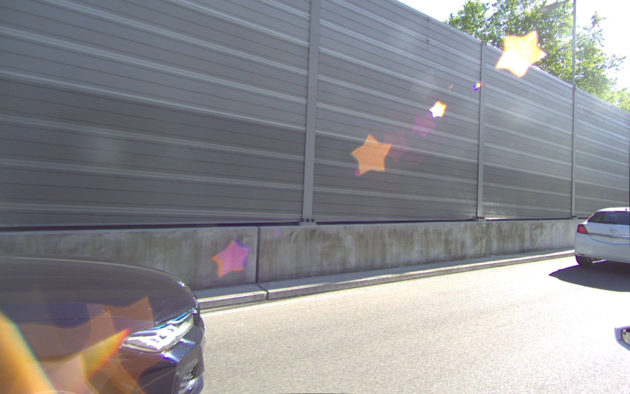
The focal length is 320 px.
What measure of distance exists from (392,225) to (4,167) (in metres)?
6.00

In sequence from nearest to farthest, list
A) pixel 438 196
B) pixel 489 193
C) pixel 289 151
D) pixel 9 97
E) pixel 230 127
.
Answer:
1. pixel 9 97
2. pixel 230 127
3. pixel 289 151
4. pixel 438 196
5. pixel 489 193

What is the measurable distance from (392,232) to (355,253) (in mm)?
1023

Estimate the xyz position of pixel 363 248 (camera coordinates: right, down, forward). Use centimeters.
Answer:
(89, 90, 627)

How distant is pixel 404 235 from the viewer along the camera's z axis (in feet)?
22.3

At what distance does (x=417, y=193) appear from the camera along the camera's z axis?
7.23m

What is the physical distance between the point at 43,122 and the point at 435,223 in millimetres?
7045

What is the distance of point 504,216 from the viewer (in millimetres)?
9086

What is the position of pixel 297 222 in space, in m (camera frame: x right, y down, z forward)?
(-0.35, 0.39, 5.64)

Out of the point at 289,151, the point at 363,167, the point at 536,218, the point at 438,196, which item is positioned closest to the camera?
the point at 289,151

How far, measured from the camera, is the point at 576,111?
1113 centimetres

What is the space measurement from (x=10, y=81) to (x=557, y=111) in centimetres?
1325

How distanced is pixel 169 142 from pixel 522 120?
31.4ft

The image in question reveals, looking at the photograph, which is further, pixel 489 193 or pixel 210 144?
pixel 489 193

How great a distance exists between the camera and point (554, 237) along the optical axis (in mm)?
9991

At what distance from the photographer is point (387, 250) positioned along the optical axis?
257 inches

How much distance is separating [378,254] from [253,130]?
3.30 meters

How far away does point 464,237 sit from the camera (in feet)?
25.5

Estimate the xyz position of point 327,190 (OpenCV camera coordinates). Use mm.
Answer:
(185, -164, 6089)

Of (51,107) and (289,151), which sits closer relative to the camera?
(51,107)

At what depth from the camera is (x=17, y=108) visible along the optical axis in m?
3.84

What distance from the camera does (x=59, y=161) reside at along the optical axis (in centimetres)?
405

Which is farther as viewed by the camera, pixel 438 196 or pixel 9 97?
pixel 438 196
